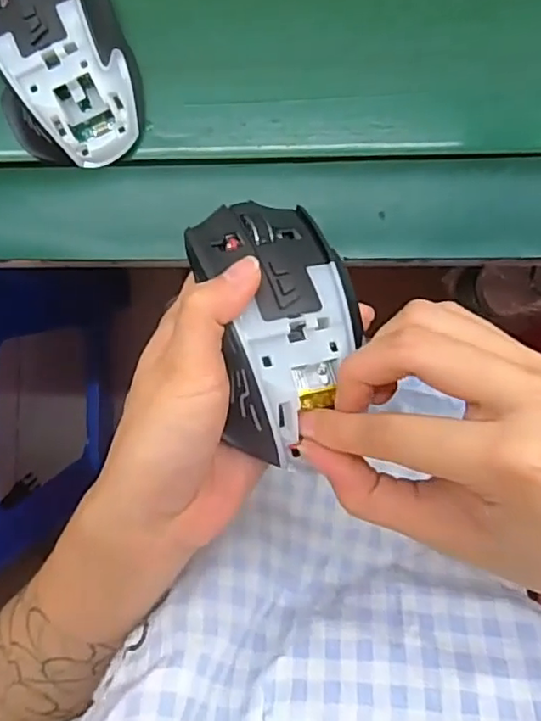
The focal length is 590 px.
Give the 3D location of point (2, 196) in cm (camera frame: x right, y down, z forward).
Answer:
(-14.6, -9.0, 29.2)

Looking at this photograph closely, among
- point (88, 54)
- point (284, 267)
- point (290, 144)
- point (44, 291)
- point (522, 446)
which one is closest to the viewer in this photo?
point (522, 446)

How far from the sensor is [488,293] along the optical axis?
35.16 inches

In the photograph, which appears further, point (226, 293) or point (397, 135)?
point (397, 135)

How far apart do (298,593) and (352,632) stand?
0.138 feet

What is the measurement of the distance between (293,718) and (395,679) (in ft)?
0.14

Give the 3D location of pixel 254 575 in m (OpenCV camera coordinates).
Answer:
(-0.010, 0.093, 0.287)

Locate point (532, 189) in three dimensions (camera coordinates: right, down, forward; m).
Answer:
(0.128, -0.088, 0.302)

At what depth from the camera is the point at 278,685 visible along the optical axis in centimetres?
26.1

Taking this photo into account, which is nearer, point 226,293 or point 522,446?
point 522,446

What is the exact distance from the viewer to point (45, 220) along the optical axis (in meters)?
0.29

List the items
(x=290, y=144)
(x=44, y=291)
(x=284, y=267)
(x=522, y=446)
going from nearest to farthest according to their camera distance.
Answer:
(x=522, y=446)
(x=284, y=267)
(x=290, y=144)
(x=44, y=291)

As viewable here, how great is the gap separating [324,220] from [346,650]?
0.19m

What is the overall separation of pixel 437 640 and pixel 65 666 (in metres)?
0.17

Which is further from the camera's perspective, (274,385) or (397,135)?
(397,135)

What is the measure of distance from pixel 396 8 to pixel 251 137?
112 millimetres

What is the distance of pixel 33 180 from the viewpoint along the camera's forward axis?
28.9 cm

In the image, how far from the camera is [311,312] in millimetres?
235

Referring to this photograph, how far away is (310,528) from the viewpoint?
0.33 m

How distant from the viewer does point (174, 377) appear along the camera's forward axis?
21.4 centimetres

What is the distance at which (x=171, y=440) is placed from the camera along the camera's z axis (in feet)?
0.71

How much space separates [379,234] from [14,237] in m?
0.19

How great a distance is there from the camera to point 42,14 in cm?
25.3
